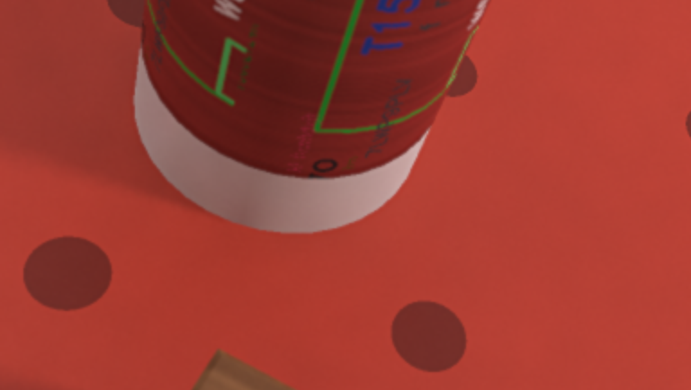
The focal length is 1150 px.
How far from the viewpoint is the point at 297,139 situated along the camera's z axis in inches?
6.03

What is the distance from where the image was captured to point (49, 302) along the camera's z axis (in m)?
0.16

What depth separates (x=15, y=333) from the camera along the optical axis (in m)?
0.16

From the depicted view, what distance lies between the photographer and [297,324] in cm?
16.6

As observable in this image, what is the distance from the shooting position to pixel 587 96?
0.661 ft
